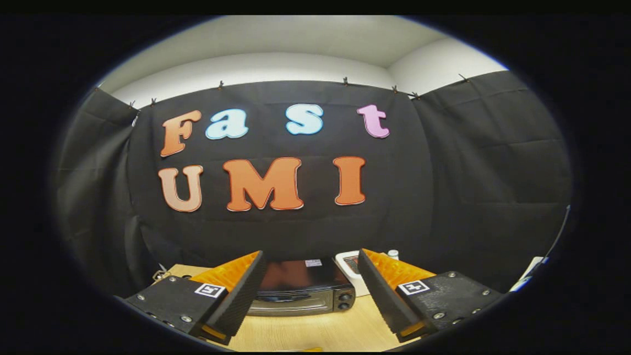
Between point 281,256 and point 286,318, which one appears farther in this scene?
point 281,256

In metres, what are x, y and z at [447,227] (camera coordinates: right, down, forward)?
(0.902, 0.363, 0.930)

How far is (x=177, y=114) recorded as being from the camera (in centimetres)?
84.8

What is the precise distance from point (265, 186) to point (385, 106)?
98.4 cm

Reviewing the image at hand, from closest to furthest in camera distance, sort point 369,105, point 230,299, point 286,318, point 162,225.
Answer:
point 230,299 < point 286,318 < point 162,225 < point 369,105

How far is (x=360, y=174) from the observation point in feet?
3.25

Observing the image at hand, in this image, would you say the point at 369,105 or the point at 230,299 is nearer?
the point at 230,299

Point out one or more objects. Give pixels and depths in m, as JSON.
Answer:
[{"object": "toaster oven", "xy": [299, 293], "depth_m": 0.403}]

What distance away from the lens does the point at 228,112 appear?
91.1 centimetres

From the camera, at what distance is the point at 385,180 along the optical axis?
40.18 inches

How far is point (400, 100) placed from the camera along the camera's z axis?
3.702ft

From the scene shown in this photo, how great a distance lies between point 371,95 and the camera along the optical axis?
3.561 feet

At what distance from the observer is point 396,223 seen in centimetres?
100.6

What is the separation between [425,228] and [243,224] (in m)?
1.17

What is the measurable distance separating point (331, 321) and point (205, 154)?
1061 millimetres

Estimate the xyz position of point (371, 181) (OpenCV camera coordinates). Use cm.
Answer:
(32.4, 2.2, 100.2)

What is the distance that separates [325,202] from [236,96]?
0.90 m

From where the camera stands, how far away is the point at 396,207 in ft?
3.33
